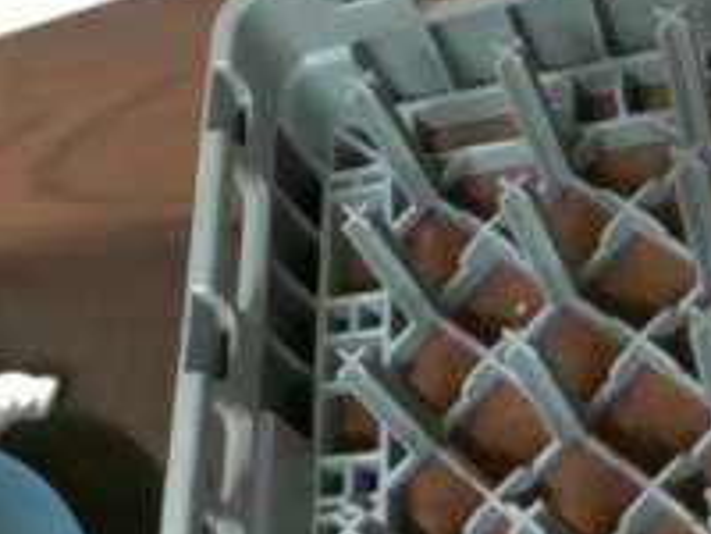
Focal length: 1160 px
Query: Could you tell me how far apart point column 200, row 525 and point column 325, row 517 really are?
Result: About 78 millimeters apart.
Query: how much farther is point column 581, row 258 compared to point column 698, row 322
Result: Point column 581, row 258 sits 106 millimeters further back.
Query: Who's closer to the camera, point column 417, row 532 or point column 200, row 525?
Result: Point column 200, row 525 is nearer the lens.
